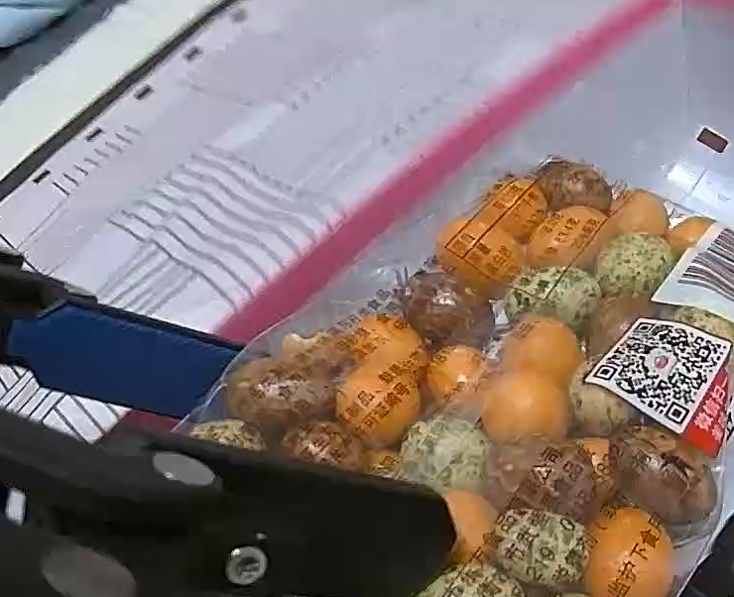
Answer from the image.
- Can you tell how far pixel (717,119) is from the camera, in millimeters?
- 296 mm
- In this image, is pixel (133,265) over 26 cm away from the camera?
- Yes
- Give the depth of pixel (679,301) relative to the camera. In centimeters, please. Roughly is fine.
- 12 cm
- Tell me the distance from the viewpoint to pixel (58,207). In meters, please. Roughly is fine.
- 0.50 m
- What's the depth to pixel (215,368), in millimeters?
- 153 mm
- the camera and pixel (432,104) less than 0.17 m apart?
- No
